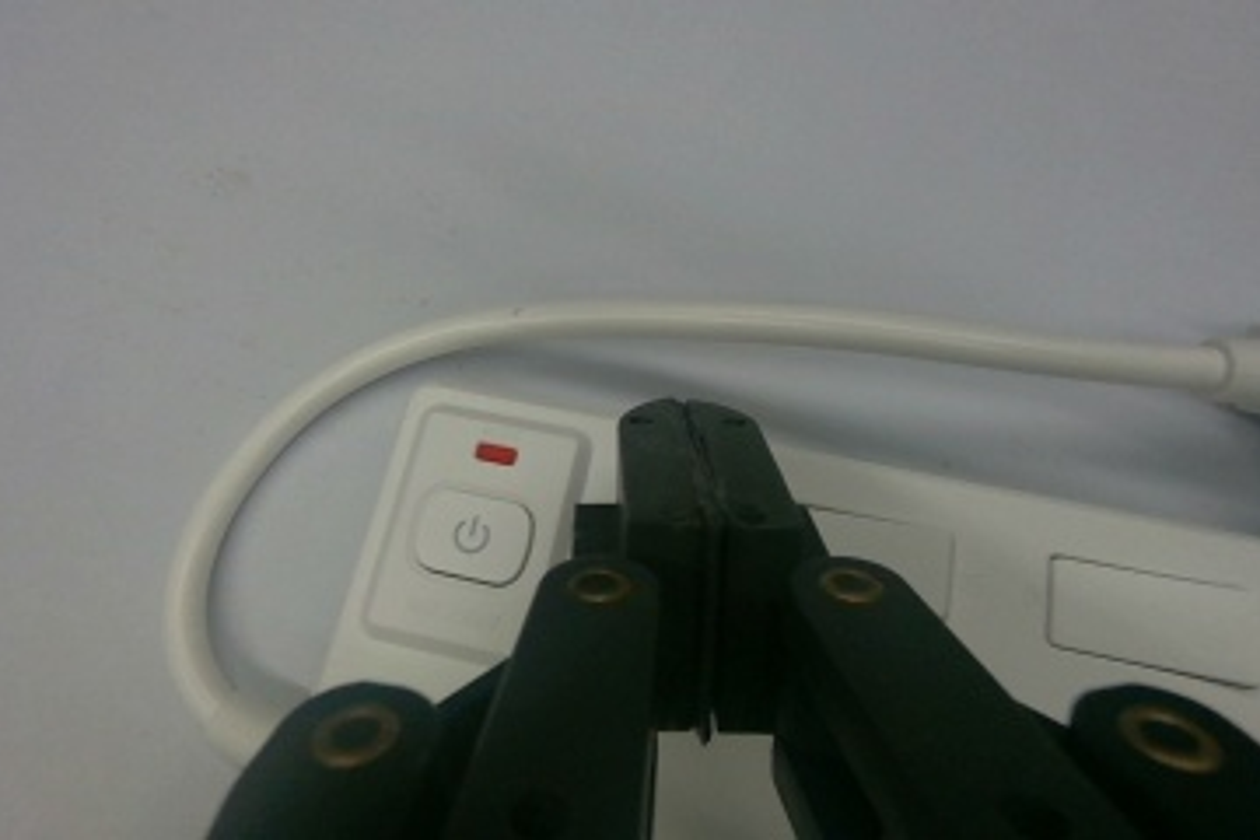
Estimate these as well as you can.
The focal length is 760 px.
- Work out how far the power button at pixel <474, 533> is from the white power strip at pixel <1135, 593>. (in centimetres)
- About 10.1 cm apart.
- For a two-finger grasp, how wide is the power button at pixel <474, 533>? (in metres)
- Best guess: 0.017 m.
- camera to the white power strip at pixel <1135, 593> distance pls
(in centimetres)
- Approximately 11.3 cm.
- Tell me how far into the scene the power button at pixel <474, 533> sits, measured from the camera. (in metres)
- Roughly 0.120 m.
